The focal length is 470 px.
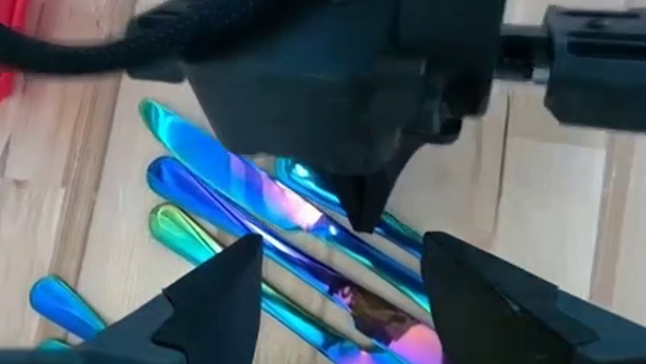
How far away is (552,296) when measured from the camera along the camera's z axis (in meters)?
0.074

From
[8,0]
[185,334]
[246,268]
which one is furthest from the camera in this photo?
[8,0]

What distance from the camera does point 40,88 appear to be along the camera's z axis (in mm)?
255

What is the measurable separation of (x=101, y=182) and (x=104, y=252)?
37 millimetres

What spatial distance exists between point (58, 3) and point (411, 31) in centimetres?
24.9

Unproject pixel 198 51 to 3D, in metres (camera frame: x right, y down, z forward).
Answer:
(-0.025, -0.026, 0.094)

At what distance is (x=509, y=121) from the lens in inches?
9.20

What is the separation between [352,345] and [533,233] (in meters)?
0.101

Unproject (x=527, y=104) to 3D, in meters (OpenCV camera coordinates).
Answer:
(0.100, -0.038, 0.234)

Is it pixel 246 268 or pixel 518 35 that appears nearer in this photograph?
pixel 246 268

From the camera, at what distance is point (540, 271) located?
226 millimetres

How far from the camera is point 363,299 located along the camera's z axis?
0.229 metres

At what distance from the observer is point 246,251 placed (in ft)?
0.298

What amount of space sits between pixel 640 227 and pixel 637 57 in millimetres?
135

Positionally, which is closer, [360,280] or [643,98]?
[643,98]

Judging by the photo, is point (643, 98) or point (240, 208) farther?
point (240, 208)

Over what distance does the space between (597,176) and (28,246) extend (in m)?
0.292

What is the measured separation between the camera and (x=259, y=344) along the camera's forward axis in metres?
0.232

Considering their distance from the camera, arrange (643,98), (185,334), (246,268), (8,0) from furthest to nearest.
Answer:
(8,0), (643,98), (246,268), (185,334)

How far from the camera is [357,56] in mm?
90

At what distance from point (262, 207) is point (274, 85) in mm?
146

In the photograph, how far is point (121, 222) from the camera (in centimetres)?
24.3

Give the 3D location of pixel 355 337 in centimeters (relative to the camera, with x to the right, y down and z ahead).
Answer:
(1.5, 7.4, 22.8)
